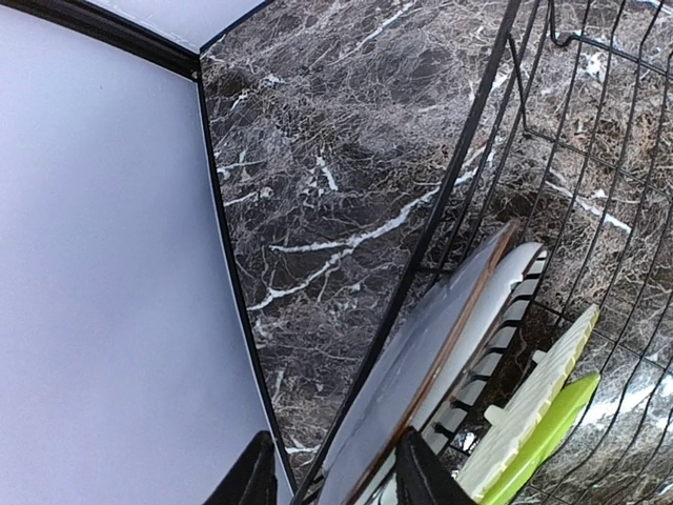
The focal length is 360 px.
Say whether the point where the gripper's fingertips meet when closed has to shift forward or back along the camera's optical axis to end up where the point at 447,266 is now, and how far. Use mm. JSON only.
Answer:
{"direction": "forward", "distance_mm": 187}

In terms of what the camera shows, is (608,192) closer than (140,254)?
Yes

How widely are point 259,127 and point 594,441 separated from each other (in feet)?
1.454

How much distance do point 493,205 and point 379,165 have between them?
0.104 meters

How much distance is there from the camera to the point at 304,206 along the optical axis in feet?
1.122

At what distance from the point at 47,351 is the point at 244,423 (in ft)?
0.780

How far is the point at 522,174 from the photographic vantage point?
0.251m

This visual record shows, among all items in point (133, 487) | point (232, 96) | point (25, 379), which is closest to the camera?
point (25, 379)

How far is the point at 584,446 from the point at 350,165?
32.4 centimetres

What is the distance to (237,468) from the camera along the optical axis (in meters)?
0.070

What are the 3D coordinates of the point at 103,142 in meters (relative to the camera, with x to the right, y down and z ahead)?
(-0.242, -0.119, 0.324)

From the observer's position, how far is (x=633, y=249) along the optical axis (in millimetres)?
208

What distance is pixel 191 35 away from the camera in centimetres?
41.6

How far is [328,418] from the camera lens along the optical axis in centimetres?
32.7

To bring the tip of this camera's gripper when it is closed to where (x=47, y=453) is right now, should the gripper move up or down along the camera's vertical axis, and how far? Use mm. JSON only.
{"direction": "down", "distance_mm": 99}

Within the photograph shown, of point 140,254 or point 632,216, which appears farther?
point 140,254

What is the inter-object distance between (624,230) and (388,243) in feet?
0.651

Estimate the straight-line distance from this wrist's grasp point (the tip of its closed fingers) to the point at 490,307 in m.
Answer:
0.067

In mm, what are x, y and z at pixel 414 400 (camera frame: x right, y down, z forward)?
(23, 39, 89)

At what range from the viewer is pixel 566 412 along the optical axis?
145 mm

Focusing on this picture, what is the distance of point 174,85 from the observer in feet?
1.463

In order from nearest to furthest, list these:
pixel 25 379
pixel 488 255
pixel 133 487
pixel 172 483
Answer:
pixel 488 255
pixel 25 379
pixel 133 487
pixel 172 483

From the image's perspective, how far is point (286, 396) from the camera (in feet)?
1.150

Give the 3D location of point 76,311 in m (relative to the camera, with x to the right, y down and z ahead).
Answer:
(-0.217, 0.050, 0.256)

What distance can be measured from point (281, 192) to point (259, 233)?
4.9 cm

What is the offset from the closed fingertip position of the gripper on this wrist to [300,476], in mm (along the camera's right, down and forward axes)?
(-33, 188, 250)

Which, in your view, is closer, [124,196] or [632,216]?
[632,216]
